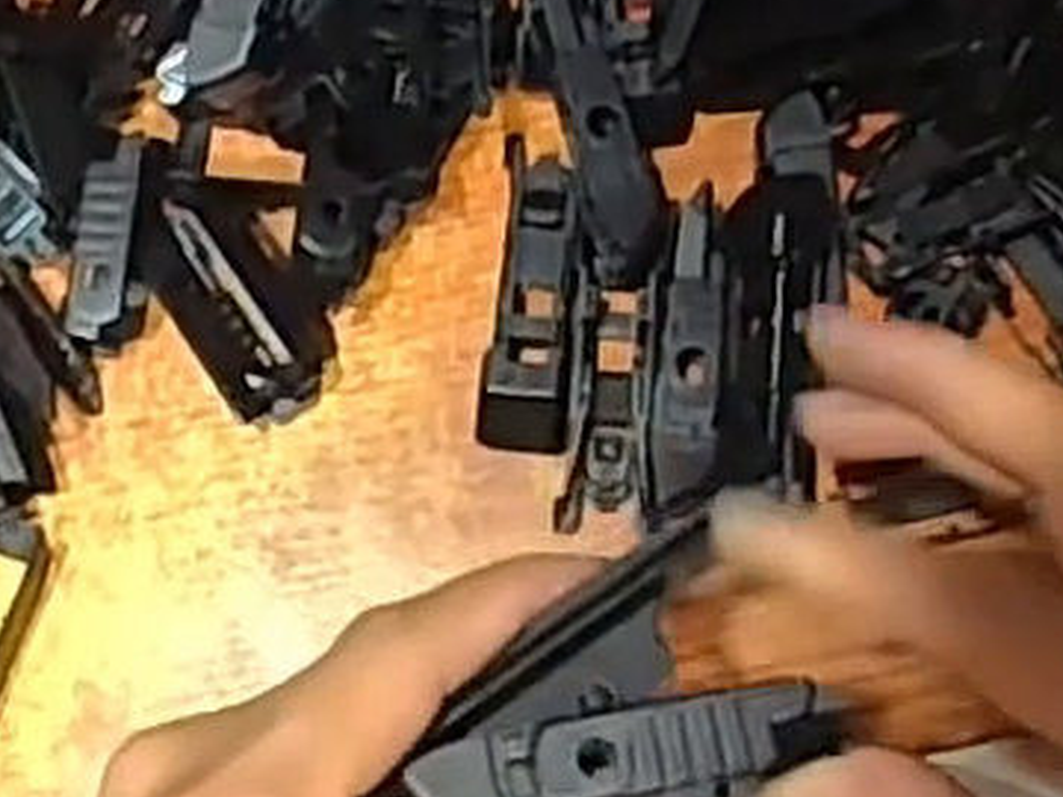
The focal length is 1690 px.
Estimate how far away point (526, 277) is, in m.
0.355
